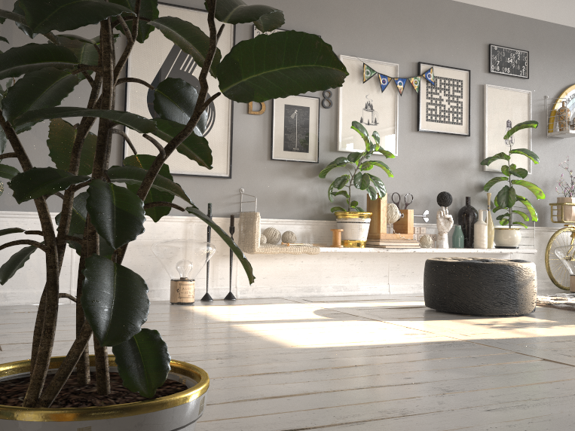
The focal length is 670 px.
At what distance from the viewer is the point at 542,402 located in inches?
82.0

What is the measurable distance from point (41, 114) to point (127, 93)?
4018mm

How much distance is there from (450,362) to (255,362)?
2.57 feet

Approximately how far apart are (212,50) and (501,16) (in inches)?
232

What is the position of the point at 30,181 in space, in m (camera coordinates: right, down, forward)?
(-0.32, -0.04, 0.84)

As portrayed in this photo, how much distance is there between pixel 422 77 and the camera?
5767 millimetres

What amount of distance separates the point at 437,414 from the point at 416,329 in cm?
166

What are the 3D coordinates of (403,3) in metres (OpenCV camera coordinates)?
(1.01, -1.84, 5.71)

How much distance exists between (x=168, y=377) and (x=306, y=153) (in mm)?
4197

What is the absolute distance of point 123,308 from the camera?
2.61 ft

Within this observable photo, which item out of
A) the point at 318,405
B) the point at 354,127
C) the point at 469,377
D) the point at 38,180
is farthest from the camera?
the point at 354,127

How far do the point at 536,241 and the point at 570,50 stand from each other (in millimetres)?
1980

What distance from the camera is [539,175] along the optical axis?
6.42 m

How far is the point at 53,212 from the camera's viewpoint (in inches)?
174

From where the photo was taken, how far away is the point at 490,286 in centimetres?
415

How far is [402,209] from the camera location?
568 centimetres

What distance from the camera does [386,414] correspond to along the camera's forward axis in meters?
1.92

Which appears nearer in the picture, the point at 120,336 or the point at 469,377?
the point at 120,336

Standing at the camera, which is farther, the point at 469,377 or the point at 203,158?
the point at 469,377

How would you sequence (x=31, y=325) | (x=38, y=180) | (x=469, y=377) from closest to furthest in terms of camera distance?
(x=38, y=180) → (x=469, y=377) → (x=31, y=325)

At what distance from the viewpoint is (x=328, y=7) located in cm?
538

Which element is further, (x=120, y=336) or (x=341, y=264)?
(x=341, y=264)

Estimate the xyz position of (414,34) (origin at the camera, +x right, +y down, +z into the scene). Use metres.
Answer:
(1.11, -1.58, 5.76)
